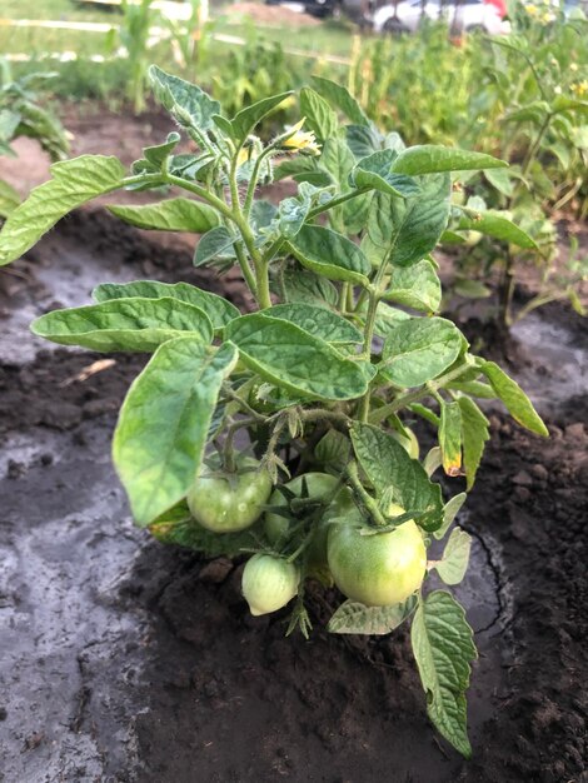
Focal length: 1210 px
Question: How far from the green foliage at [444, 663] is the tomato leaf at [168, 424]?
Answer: roughly 25.1 cm

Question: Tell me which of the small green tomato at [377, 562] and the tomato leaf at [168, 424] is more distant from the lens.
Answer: the small green tomato

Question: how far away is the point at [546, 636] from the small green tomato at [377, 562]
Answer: roughly 20.6 cm

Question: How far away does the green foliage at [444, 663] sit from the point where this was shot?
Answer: roughly 67.3 cm

